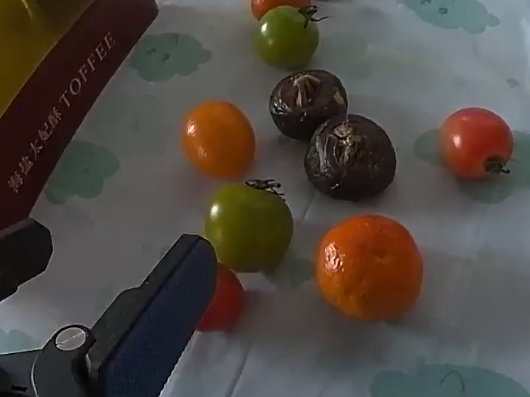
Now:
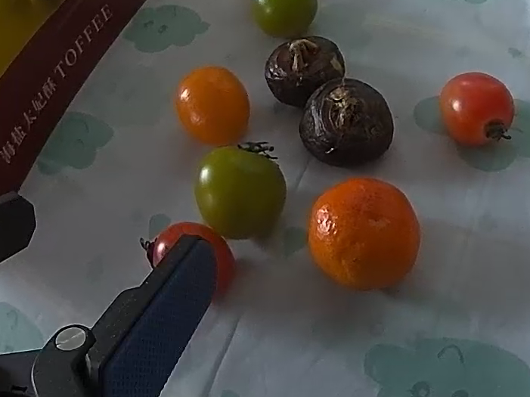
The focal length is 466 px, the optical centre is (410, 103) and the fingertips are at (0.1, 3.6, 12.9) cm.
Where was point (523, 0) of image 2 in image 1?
[521, 28]
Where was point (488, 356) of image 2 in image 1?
[488, 381]
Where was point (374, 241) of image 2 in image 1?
[379, 277]
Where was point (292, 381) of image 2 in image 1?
out of view
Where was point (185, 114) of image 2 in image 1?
[192, 149]
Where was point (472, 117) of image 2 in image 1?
[472, 153]
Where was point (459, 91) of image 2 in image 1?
[459, 126]
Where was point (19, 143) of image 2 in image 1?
[26, 172]
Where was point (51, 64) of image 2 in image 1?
[56, 93]
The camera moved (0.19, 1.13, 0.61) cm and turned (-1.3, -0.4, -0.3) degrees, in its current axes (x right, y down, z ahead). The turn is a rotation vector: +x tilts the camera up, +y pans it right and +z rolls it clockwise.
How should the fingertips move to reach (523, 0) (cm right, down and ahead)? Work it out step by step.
Match in image 1: (521, 28)
Lens distortion: too large to triangulate
Depth ~ 28.0 cm
Right of the camera ~ 7.0 cm
Down from the camera ~ -6.4 cm
Offset = (right, down, depth) - fingertips = (7.0, -6.4, 28.0) - (0.1, 3.6, 12.9) = (6.9, -10.0, 15.1) cm
Between the fingers? no
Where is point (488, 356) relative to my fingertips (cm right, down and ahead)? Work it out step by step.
Match in image 1: (488, 381)
Lens distortion: too large to triangulate
Depth ~ 15.0 cm
Right of the camera ~ 2.8 cm
Down from the camera ~ 9.2 cm
Offset = (right, down, depth) - fingertips = (2.8, 9.2, 15.0) - (0.1, 3.6, 12.9) = (2.7, 5.6, 2.1) cm
Between the fingers? no
